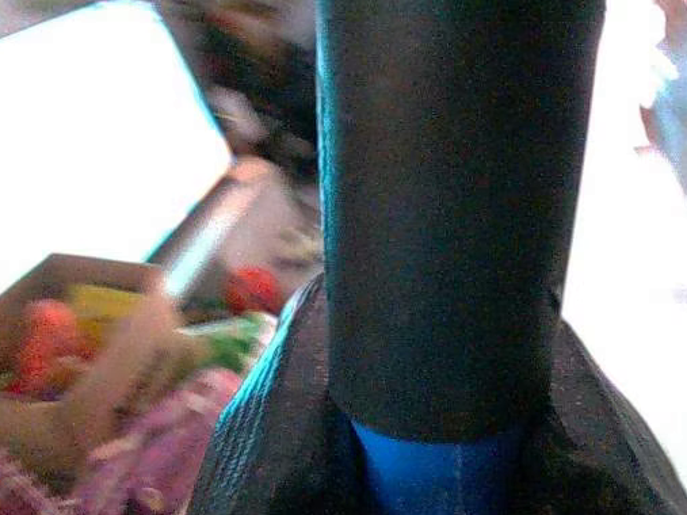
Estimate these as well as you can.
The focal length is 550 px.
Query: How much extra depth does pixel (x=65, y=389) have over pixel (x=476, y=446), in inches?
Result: About 32.0 inches.
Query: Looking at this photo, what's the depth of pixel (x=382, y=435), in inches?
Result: Maybe 2.4 inches.
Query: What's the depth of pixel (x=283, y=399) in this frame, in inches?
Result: That's 2.5 inches.
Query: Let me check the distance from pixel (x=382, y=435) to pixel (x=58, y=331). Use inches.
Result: Around 39.0 inches.
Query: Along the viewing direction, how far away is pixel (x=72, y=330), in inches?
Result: Roughly 39.1 inches from the viewpoint.
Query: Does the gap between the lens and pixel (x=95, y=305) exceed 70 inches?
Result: no
